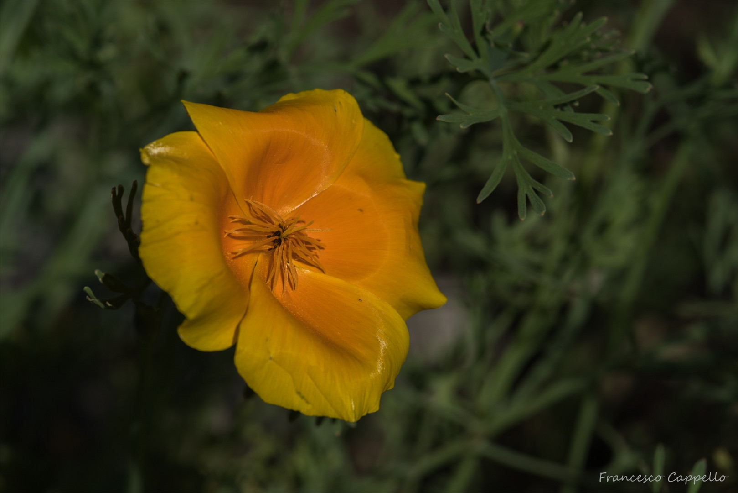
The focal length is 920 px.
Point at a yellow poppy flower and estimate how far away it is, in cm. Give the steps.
Pixel: (290, 247)
Endpoints: (206, 105), (379, 406)
Size in pixels = sqrt((379 - 206)^2 + (406 - 105)^2) = 347 px
Actual size: about 6.4 cm
Distance from the camera = focal length * actual size / size in pixels = 920 * 6.4 / 347 = 17.0 cm
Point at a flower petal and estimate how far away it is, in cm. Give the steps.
Pixel: (192, 238)
Endpoints: (170, 134), (214, 350)
Size in pixels = sqrt((214 - 170)^2 + (350 - 134)^2) = 220 px
Actual size: about 3.6 cm
Distance from the camera = focal length * actual size / size in pixels = 920 * 3.6 / 220 = 15.1 cm
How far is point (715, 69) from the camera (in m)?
0.23
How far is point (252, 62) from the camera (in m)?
0.20
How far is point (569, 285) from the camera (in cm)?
23.6
